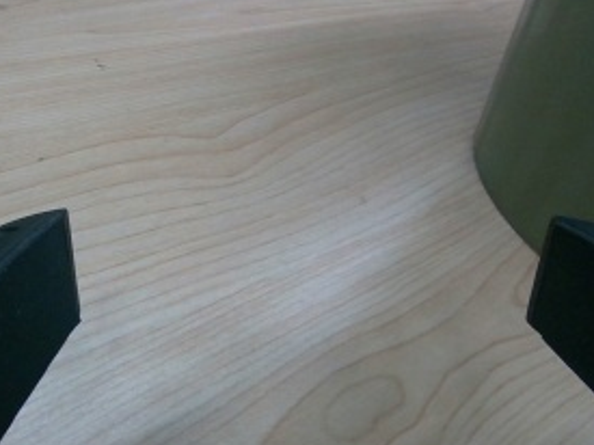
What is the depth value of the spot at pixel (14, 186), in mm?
About 159 millimetres
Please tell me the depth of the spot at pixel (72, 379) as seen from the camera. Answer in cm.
About 11.7 centimetres
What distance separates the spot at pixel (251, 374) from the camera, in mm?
About 127 millimetres
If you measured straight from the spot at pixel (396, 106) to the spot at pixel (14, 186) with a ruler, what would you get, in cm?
About 17.0 centimetres
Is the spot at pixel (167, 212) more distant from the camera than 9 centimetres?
Yes
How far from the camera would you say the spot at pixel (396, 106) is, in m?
About 0.231 metres
